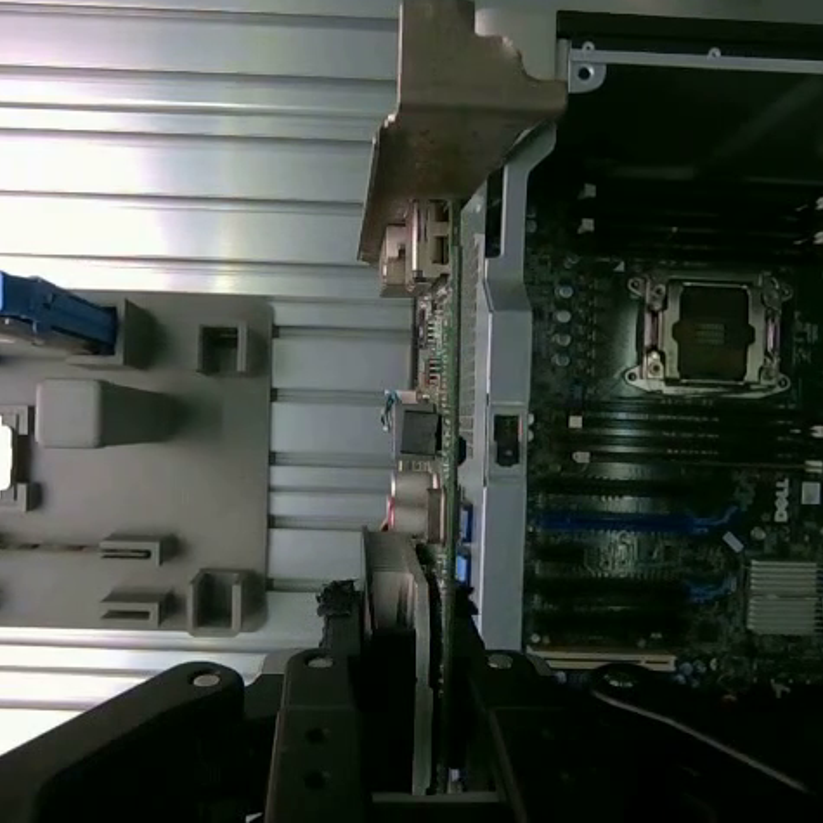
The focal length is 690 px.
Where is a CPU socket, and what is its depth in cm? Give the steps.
Pixel: (709, 324)
Endpoints: (637, 332), (778, 335)
Size in the image = sqrt((778 - 637)^2 + (335 - 332)^2) = 141 px
Actual size ≈ 8.7 cm
Distance = focal length * actual size / size in the image = 690 * 8.7 / 141 = 42.6 cm
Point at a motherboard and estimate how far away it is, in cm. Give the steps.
Pixel: (719, 518)
Endpoints: (718, 686), (721, 184)
Size in the image = sqrt((721 - 718)^2 + (686 - 184)^2) = 502 px
Actual size ≈ 30.5 cm
Distance = focal length * actual size / size in the image = 690 * 30.5 / 502 = 41.9 cm
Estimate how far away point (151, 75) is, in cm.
42.9
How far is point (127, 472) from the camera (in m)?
0.420
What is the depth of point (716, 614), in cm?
41.1
